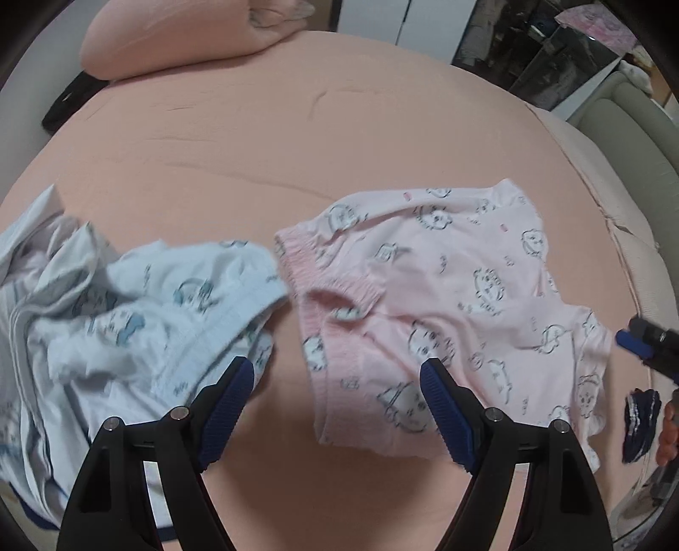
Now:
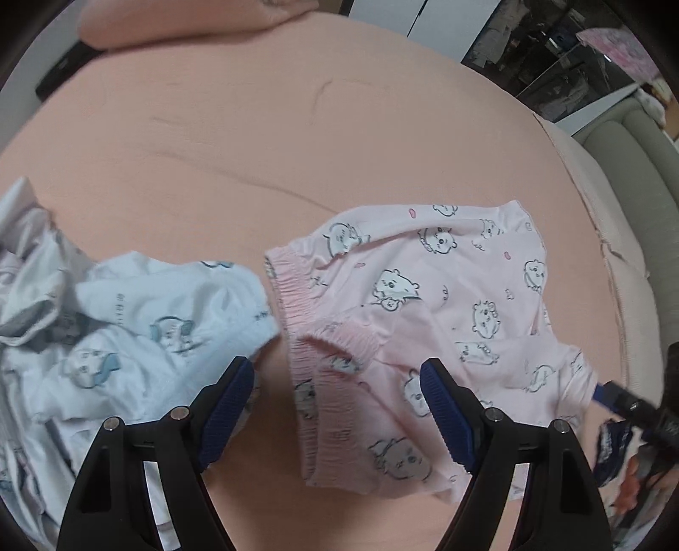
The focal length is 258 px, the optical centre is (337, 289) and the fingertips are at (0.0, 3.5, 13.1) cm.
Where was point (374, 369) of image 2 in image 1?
[379, 324]
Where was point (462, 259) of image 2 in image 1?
[459, 233]
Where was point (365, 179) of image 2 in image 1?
[362, 172]
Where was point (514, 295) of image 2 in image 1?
[514, 261]
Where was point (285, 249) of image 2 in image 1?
[293, 228]
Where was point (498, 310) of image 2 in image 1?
[500, 277]
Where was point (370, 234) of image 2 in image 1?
[367, 212]
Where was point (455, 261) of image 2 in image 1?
[451, 235]
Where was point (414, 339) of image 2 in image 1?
[417, 300]
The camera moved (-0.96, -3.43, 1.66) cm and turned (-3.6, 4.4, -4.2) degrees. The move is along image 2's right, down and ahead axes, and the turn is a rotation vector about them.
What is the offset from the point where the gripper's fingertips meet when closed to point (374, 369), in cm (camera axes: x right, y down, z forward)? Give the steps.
Same point in image 1: (379, 324)
Lens distortion: small
Without the rotation = (379, 324) rotated by (3.6, -4.4, 4.2) degrees = (357, 310)
Parallax in y = 310 - 369 = -59 px
Pixels from centre = 310 - 289 = 21 px
Depth = (focal length * move down - pixels from centre * move ahead) / parallax = (258 * (-3.43) - 21 * 1.66) / (-59) = (-884.94 - 34.86) / (-59) = -919.8 / (-59) = 15.6 cm
Right of the camera: about 2.4 cm
Down from the camera: about 5.1 cm
Offset = (right, down, depth) - fingertips = (2.4, 5.1, 15.6) - (0.0, 3.5, 13.1) = (2.4, 1.6, 2.5) cm
Would the fingertips close on that exact spot? no
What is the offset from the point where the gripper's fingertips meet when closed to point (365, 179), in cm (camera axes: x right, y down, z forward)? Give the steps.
Same point in image 1: (362, 172)
Lens distortion: too large to triangulate
Estimated depth: about 23.0 cm
Right of the camera: about 2.7 cm
Down from the camera: about -10.6 cm
Offset = (right, down, depth) - fingertips = (2.7, -10.6, 23.0) - (0.0, 3.5, 13.1) = (2.7, -14.1, 9.9) cm
Would the fingertips close on that exact spot? no
